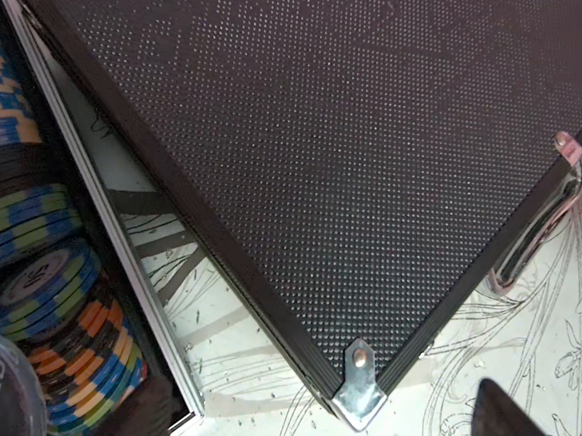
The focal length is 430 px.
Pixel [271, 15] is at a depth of seventeen centimetres.
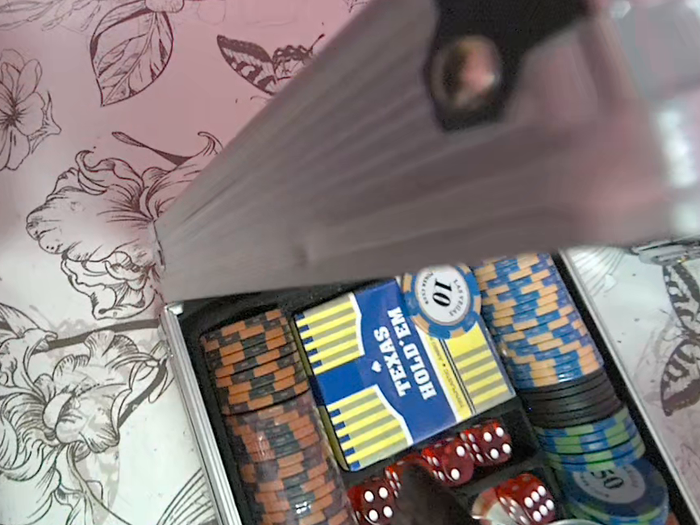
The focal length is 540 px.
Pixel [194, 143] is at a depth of twenty-eight centimetres.
